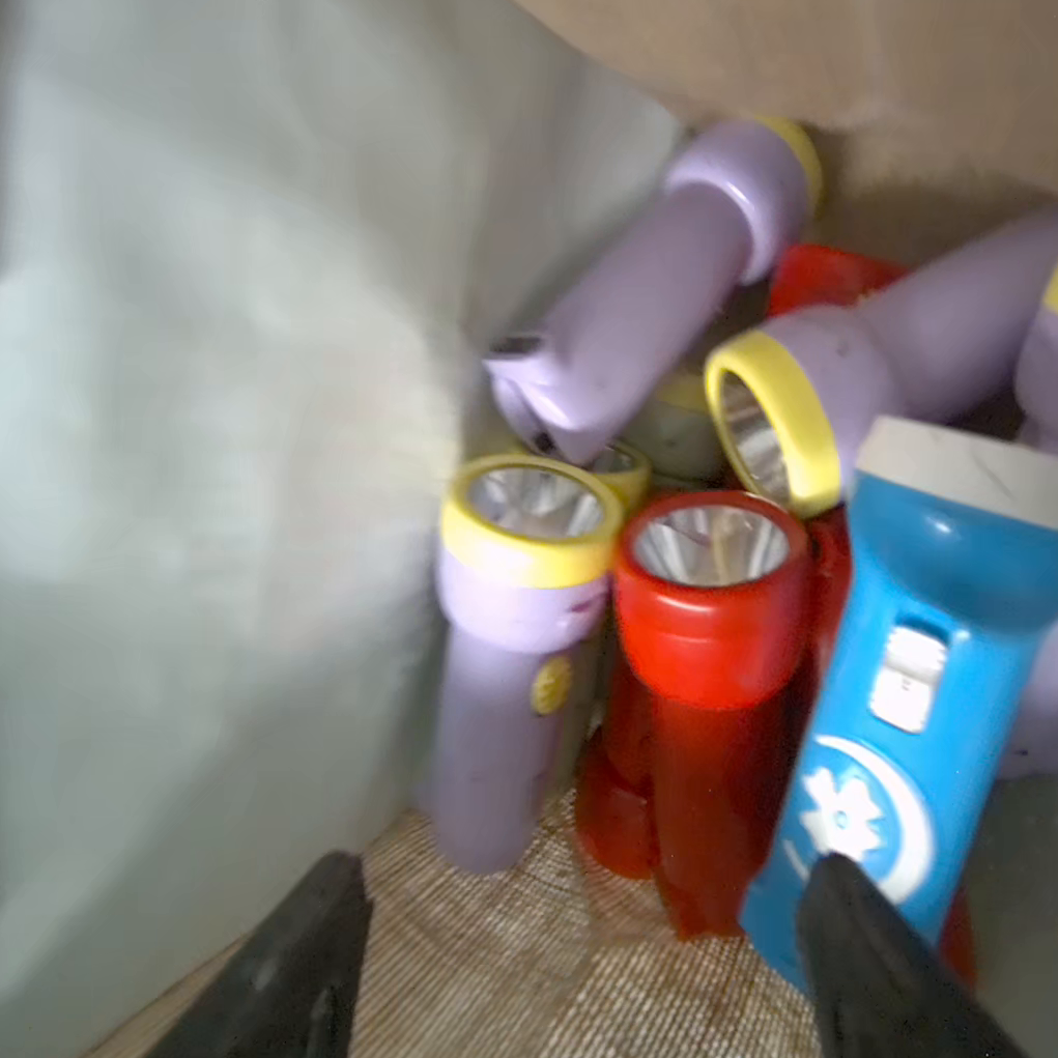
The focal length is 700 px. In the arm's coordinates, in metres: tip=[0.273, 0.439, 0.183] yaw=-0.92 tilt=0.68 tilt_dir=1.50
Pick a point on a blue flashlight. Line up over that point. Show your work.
Blue flashlight: pixel (984, 523)
Spot straight below the gripper: (784, 707)
Gap right in the picture ≈ 0.043 m
Gap up in the picture ≈ 0.045 m
Picture right, in the arm's axes = (cos(yaw), sin(yaw)) = (cos(-0.92), sin(-0.92)) = (0.606, -0.796)
Picture up, in the arm's axes = (-sin(yaw), cos(yaw)) = (0.796, 0.606)
Move = gap right · picture right + gap up · picture up = 0.043 · (0.606, -0.796) + 0.045 · (0.796, 0.606) = (0.062, -0.007) m
Goal = tip + move = (0.273, 0.439) + (0.062, -0.007) = (0.335, 0.432) m
Distance to move = √(0.062² + (-0.007)²) = 0.062 m
Lined up to begin with (within 0.02 m)? 0.062 ≥ 0.02, so no
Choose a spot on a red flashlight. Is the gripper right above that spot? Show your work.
Red flashlight: pixel (715, 549)
Spot straight below the gripper: (784, 707)
Gap right in the picture ≈ -0.012 m
Gap up in the picture ≈ 0.037 m
Picture right, in the arm's axes = (cos(yaw), sin(yaw)) = (cos(-0.92), sin(-0.92)) = (0.606, -0.796)
Picture up, in the arm's axes = (-sin(yaw), cos(yaw)) = (0.796, 0.606)
Move = gap right · picture right + gap up · picture up = -0.012 · (0.606, -0.796) + 0.037 · (0.796, 0.606) = (0.022, 0.032) m
Goal = tip + move = (0.273, 0.439) + (0.022, 0.032) = (0.295, 0.471) m
Distance to move = √(0.022² + 0.032²) = 0.039 m
Lined up (within 0.02 m)? 0.039 ≥ 0.02, so no
